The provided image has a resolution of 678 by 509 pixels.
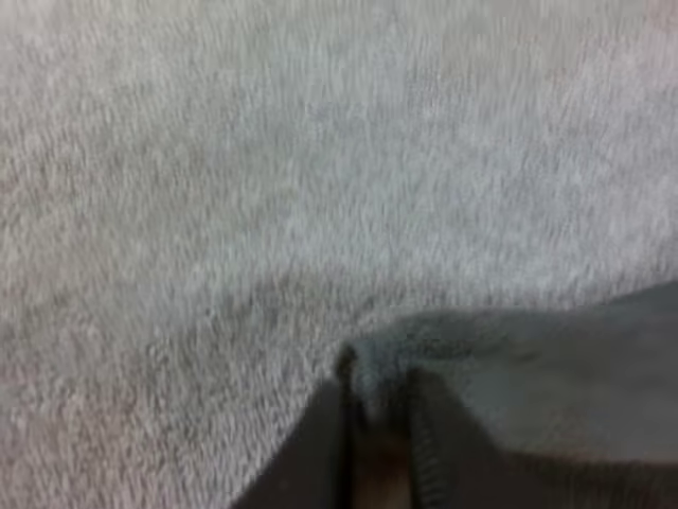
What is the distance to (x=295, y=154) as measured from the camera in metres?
0.213

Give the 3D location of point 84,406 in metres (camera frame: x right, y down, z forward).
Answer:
(-0.078, 0.041, 0.188)

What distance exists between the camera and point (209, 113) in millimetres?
210

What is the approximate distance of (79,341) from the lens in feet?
0.626

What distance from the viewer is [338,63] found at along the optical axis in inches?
8.69

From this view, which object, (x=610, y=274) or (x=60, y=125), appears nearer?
(x=60, y=125)

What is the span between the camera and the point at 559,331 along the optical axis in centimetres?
20.1

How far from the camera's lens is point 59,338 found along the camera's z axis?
190mm

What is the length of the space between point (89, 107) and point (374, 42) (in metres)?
0.096

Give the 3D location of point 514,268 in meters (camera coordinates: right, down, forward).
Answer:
(0.055, 0.001, 0.220)

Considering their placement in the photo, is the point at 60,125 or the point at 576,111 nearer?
the point at 60,125

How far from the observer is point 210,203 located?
0.672 feet

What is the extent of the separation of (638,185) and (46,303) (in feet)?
0.662

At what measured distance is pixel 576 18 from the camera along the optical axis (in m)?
0.241

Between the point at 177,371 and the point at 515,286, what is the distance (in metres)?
0.113

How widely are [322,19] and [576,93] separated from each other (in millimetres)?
95

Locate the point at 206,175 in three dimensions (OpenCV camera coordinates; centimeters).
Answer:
(-4.7, -2.9, 20.6)

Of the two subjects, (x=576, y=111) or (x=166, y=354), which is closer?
(x=166, y=354)

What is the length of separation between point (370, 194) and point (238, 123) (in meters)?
0.049

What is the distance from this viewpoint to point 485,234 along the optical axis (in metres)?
0.220

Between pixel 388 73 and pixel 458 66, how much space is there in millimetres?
26
